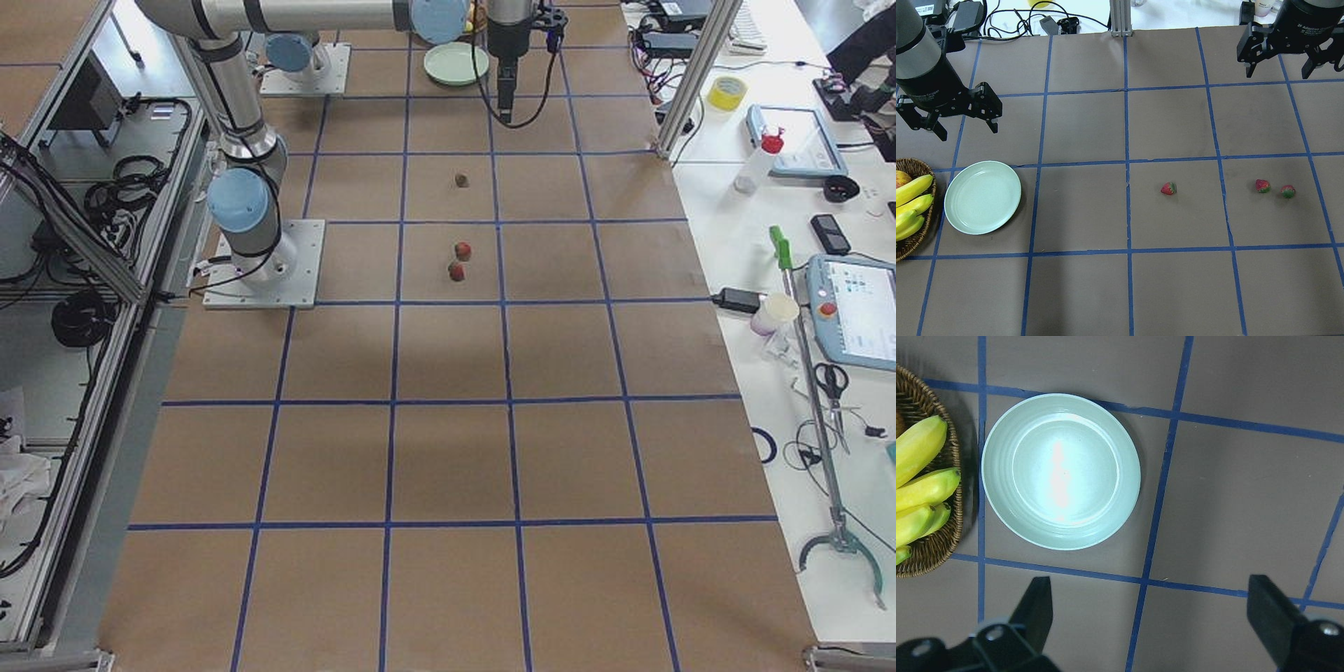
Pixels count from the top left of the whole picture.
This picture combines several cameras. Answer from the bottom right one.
Which way and how far, horizontally and vertically, to line the fingers up with the pale mint plate at (1060, 470)? (in m) Round it. -> 0.10 m left; 0.03 m up
remaining TCP advance to the pale mint plate at (1060, 470)? (in m) Round it. -> Approx. 0.27 m
